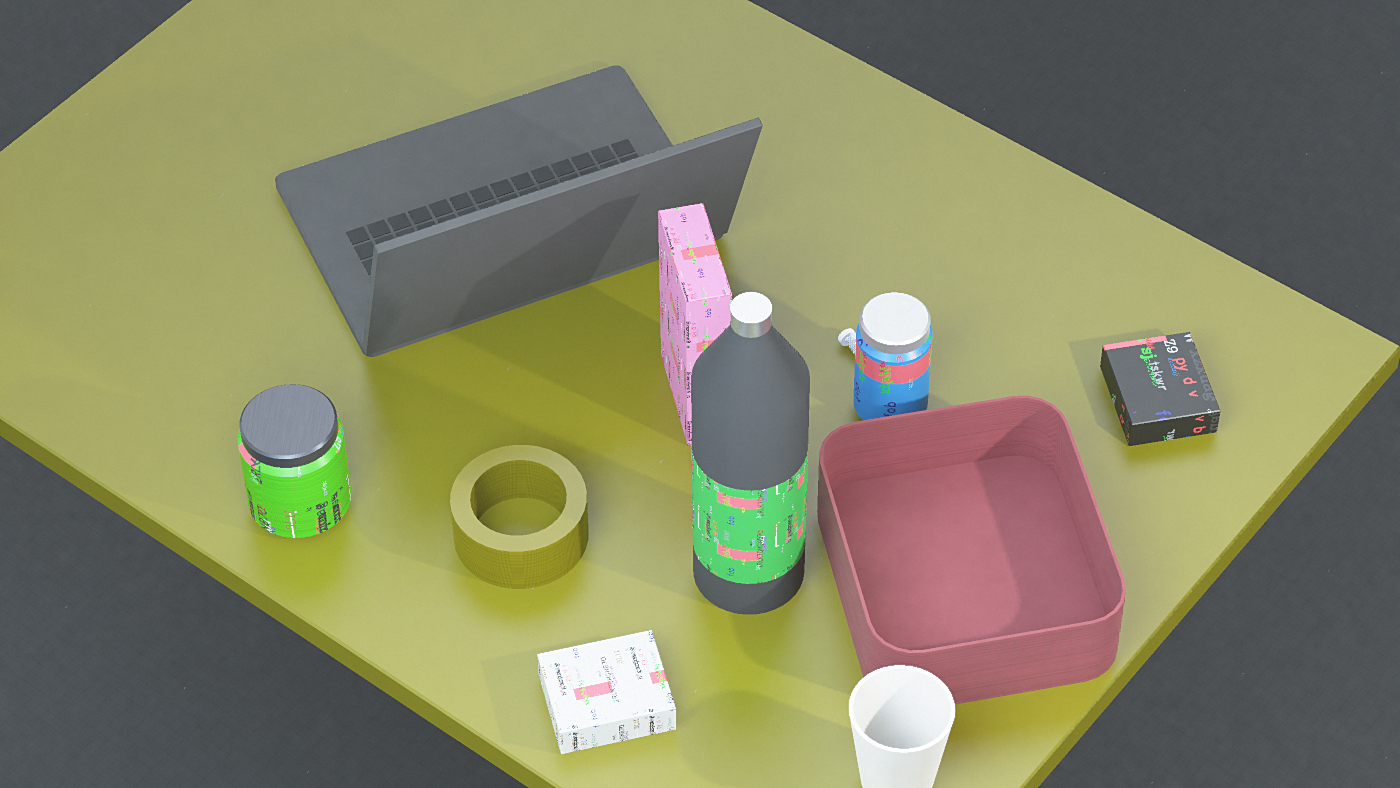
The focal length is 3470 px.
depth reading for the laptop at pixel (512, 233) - 2.77 m
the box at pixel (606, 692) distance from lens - 2.63 m
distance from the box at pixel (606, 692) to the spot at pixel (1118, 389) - 0.51 m
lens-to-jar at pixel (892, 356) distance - 2.76 m
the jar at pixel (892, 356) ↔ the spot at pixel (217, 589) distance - 0.99 m
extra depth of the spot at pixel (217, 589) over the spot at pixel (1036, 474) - 0.69 m
